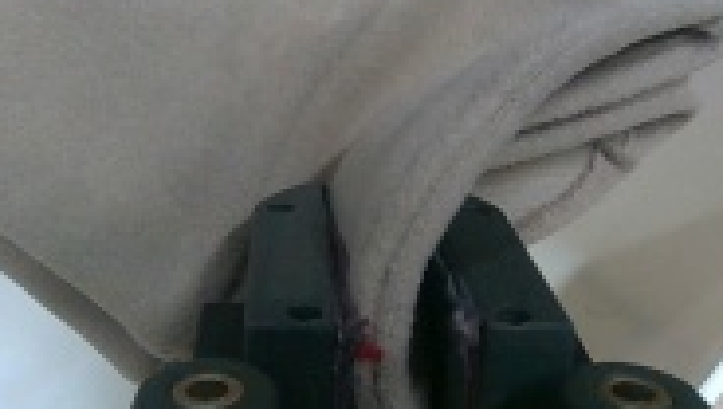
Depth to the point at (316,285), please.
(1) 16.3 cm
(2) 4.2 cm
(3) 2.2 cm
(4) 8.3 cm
4

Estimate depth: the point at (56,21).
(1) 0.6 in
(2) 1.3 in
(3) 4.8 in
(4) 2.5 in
3

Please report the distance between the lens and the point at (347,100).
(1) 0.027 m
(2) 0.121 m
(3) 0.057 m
2

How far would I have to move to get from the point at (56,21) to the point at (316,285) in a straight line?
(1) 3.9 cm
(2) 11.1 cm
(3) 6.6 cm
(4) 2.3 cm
3

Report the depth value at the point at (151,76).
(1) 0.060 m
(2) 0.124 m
2

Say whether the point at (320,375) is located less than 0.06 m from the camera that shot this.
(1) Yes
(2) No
2

